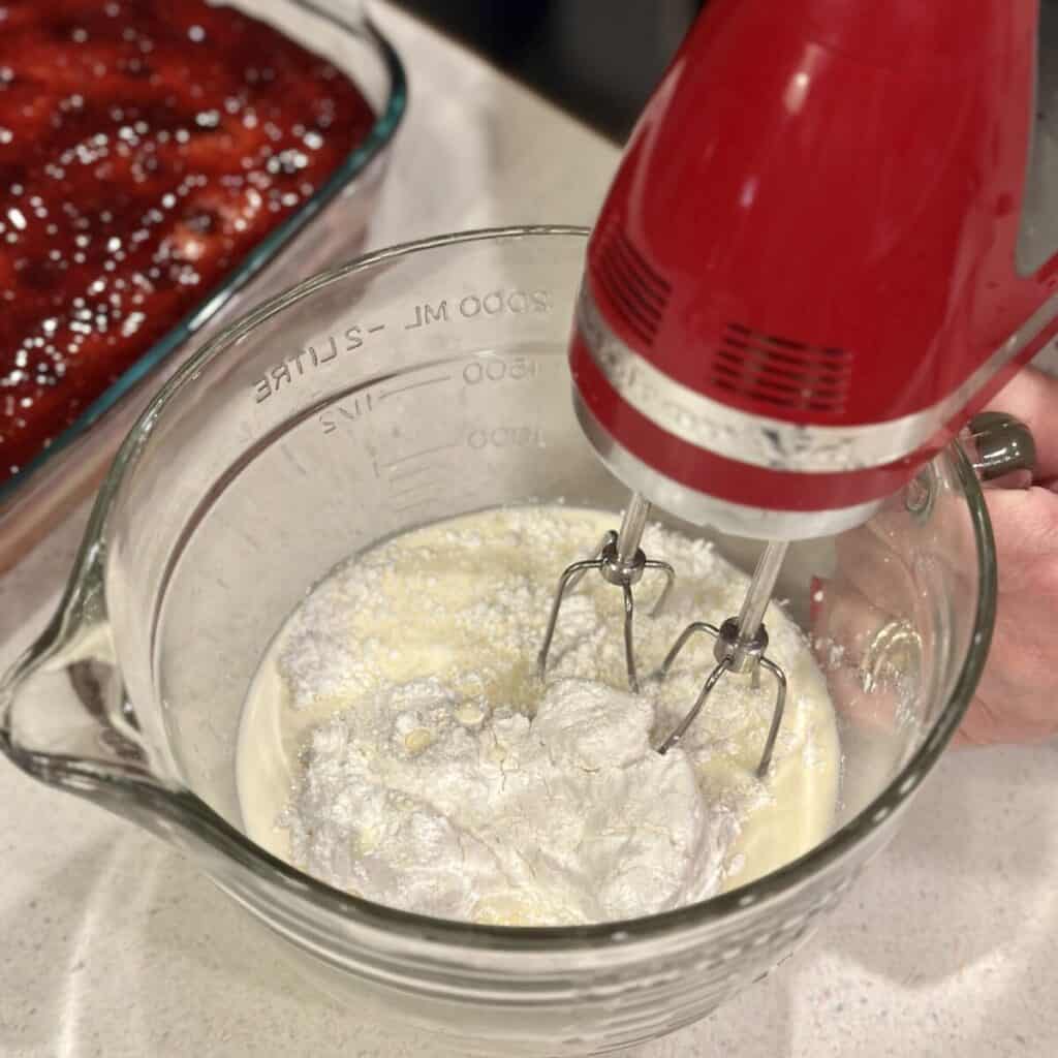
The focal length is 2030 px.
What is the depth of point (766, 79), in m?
0.516
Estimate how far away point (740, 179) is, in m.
0.519
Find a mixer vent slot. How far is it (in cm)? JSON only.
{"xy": [781, 370], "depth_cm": 52.9}
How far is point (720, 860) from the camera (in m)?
0.697
